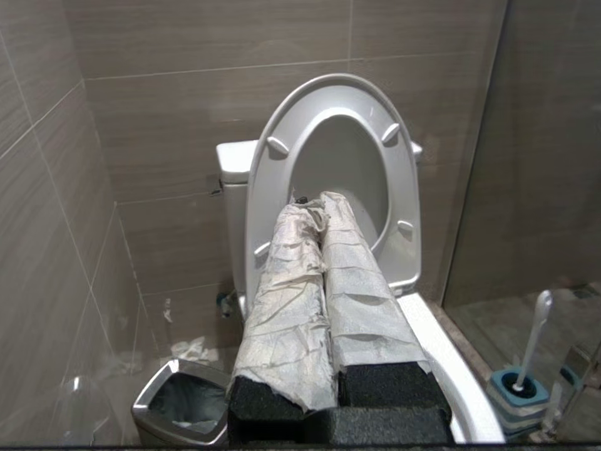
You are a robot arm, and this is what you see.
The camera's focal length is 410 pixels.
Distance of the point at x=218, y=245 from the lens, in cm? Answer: That's 115.5 centimeters.
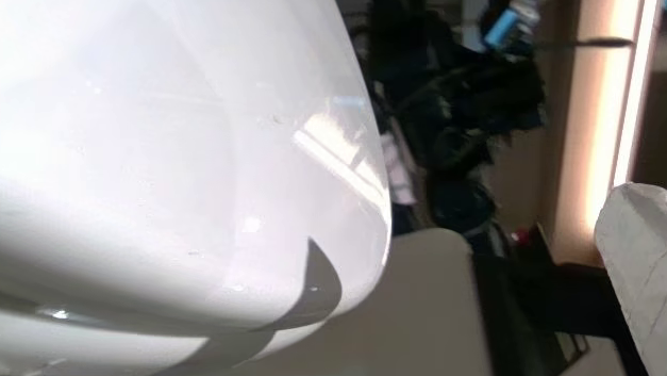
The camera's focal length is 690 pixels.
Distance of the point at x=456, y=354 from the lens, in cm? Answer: That's 31.8 centimeters.
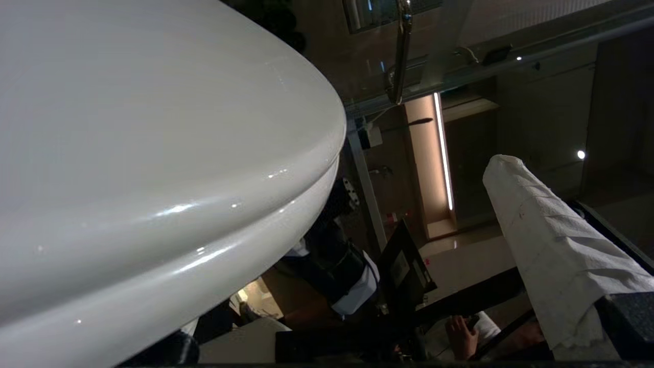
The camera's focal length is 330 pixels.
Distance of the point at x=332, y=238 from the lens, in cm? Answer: That's 60.5 centimeters.
